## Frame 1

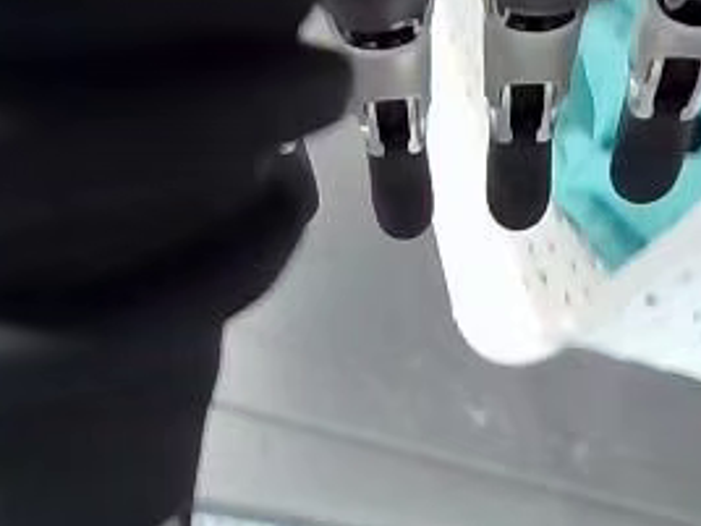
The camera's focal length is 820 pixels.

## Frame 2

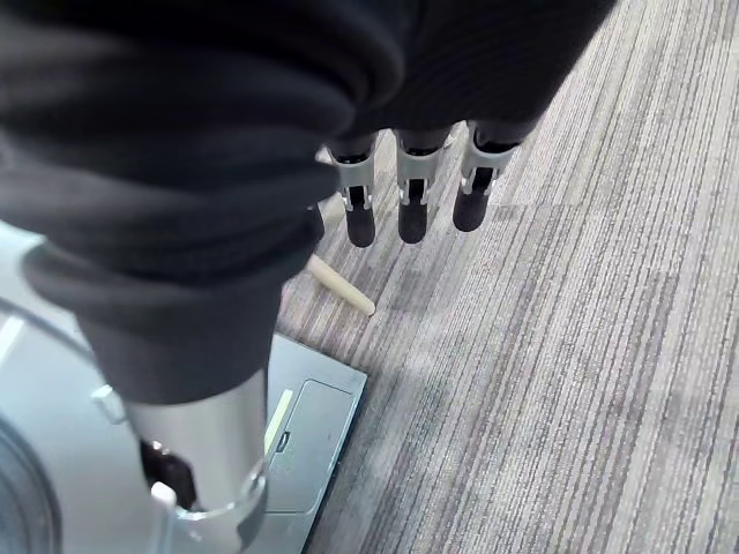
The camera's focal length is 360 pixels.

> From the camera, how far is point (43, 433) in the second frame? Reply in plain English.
The depth at point (43, 433) in the second frame is 19.4cm.
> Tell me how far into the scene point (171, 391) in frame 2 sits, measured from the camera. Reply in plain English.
The picture puts point (171, 391) in frame 2 at a depth of 6.3cm.
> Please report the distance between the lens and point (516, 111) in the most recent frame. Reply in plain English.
Point (516, 111) in the most recent frame lies at roughly 8.0cm from the camera.
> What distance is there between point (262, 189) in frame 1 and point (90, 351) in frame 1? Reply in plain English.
Straight-line distance, point (262, 189) in frame 1 to point (90, 351) in frame 1: 1.7cm.
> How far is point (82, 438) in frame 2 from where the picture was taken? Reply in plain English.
Relative to the camera, point (82, 438) in frame 2 sits at a depth of 20.8cm.
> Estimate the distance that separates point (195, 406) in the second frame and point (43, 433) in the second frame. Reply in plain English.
Measured point to point, point (195, 406) in the second frame and point (43, 433) in the second frame are 19.5cm apart.
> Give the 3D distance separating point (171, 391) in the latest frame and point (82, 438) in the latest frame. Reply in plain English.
A string stretched from point (171, 391) in the latest frame to point (82, 438) in the latest frame would measure 20.1cm.
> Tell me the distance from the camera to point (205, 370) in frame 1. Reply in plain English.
The depth at point (205, 370) in frame 1 is 7.2cm.
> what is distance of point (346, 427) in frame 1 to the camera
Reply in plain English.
Seen from the camera, point (346, 427) in frame 1 lies at a depth of 22.1cm.
